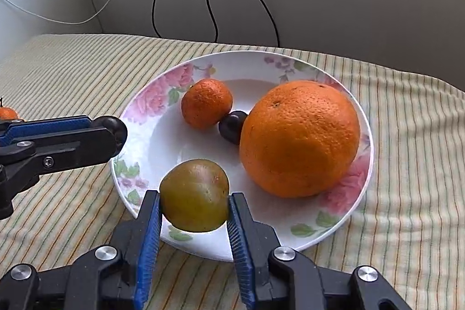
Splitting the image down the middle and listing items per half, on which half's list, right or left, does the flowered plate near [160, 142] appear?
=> Left
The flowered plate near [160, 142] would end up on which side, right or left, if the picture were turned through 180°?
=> Right
